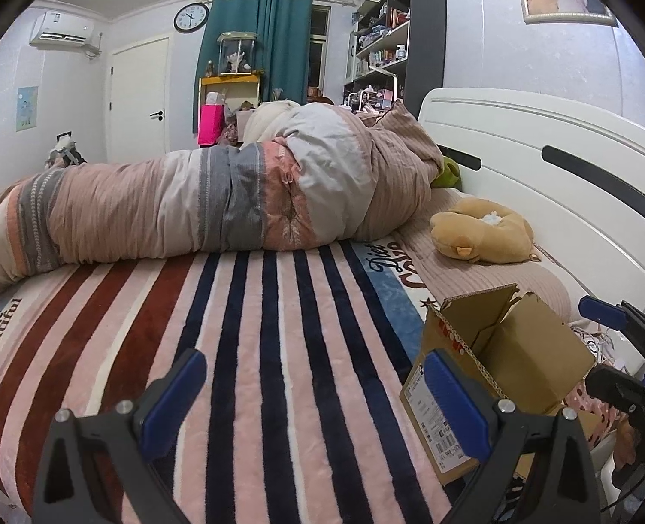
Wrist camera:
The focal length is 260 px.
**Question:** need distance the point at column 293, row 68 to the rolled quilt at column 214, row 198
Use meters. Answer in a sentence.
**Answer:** It's about 2.564 meters.

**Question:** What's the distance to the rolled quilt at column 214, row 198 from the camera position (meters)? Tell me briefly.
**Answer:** Roughly 0.526 meters from the viewpoint.

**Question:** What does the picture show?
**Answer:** A bedroom with a rolled-up quilt, a plush toy and an open cardboard box on a bed, with gripper jaws visible at the edges of the view.

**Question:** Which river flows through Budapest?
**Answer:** The Danube

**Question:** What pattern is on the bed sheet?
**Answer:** It has stripes in pink, dark navy and reddish brown.

